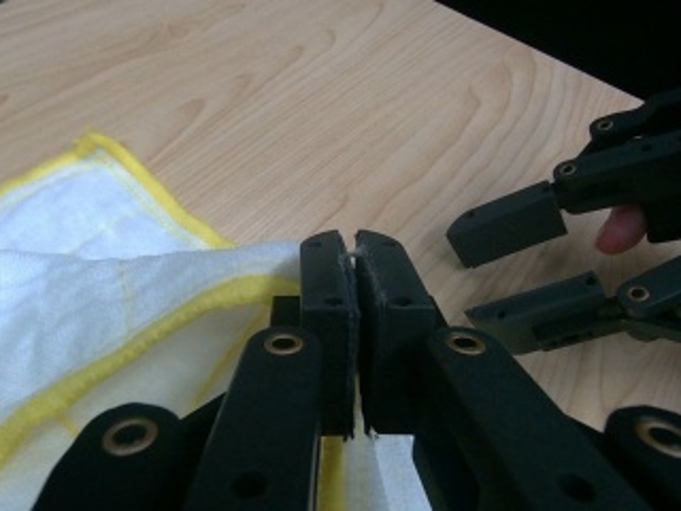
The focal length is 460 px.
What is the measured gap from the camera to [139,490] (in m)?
0.047

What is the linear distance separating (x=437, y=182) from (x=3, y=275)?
0.188 meters

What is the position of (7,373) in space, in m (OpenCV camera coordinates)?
(-0.098, 0.035, 0.128)

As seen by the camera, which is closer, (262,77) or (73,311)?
(73,311)

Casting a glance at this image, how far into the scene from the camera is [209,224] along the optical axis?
18.7cm

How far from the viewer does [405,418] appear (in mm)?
82

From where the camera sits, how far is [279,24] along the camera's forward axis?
29.6 cm

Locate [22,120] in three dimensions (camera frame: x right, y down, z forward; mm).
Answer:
(-147, -62, 201)

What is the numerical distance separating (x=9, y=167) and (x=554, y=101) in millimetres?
306

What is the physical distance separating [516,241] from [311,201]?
0.086 metres

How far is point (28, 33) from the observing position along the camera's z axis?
0.241 meters

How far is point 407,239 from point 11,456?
6.23 inches

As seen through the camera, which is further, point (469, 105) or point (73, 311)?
point (469, 105)

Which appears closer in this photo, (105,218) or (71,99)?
(105,218)

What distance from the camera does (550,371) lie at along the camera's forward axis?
7.06 inches

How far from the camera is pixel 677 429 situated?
0.059 m

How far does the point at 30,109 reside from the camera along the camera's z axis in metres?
0.206
